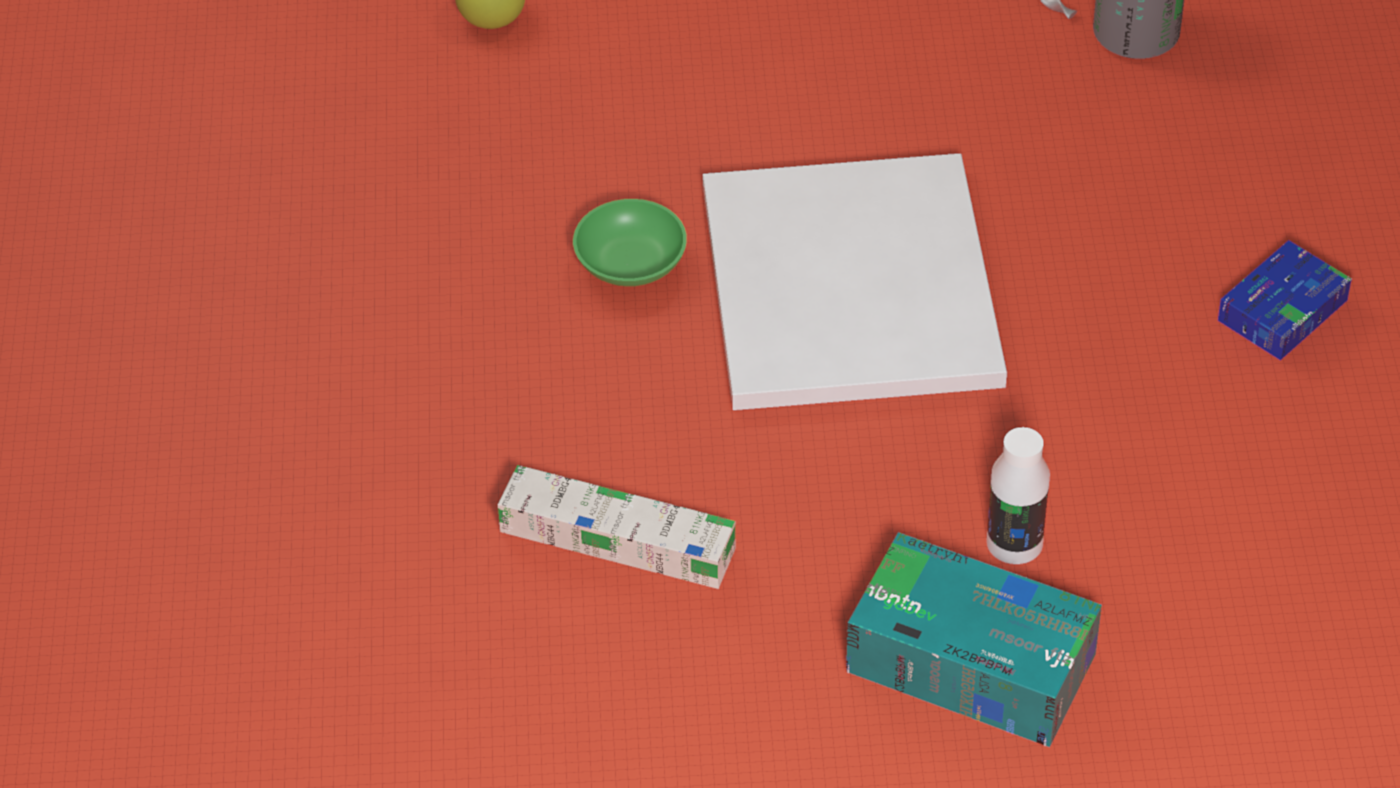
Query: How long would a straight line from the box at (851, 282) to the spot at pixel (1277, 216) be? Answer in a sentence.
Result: The distance separating the box at (851, 282) and the spot at pixel (1277, 216) is roughly 0.39 metres.
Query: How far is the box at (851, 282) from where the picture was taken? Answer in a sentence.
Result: Measured from the camera, the box at (851, 282) is 2.81 metres away.
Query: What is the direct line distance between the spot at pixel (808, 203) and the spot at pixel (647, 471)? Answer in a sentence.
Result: distance from the spot at pixel (808, 203) to the spot at pixel (647, 471) is roughly 0.32 metres
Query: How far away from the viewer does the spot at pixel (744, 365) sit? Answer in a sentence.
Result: The camera sees the spot at pixel (744, 365) at a depth of 2.75 metres.
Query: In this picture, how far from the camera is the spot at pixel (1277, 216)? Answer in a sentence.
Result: From where the picture was taken, the spot at pixel (1277, 216) is about 2.88 metres away.
